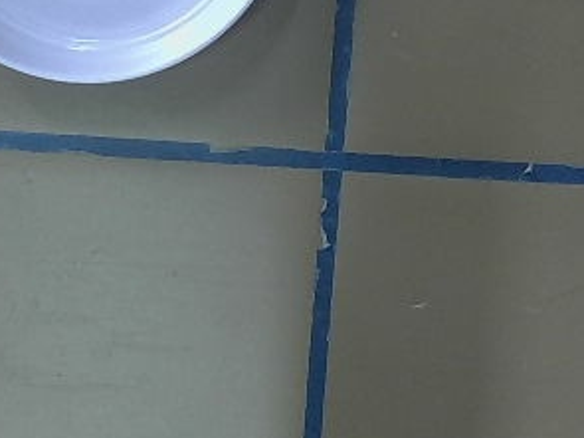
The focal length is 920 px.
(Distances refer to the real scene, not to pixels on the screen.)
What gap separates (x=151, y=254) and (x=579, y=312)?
9.08 inches

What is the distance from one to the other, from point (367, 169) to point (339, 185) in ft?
0.055

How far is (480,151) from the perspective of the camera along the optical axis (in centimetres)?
48.5

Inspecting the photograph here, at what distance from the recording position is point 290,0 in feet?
1.551

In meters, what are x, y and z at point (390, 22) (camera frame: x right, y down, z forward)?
(0.050, -0.100, 0.476)

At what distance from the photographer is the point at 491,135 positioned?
1.587 ft

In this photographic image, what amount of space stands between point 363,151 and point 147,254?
0.414 ft

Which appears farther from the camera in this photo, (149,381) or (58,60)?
(149,381)

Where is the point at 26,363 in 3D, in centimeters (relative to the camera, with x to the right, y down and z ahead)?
(-14.4, 7.8, 49.1)

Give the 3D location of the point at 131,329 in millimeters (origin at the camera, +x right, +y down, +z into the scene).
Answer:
(-86, 60, 490)

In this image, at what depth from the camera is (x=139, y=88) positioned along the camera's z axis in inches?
18.72

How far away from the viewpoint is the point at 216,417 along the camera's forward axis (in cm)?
49.7

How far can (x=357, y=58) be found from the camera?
47.7 centimetres

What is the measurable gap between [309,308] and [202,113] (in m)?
0.117

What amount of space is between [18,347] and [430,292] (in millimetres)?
224

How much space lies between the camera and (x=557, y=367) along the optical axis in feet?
1.637

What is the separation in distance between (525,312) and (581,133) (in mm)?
98

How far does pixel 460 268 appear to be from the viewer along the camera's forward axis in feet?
1.614

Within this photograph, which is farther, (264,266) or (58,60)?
(264,266)

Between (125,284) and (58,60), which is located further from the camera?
(125,284)

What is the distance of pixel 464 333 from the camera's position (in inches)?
19.52
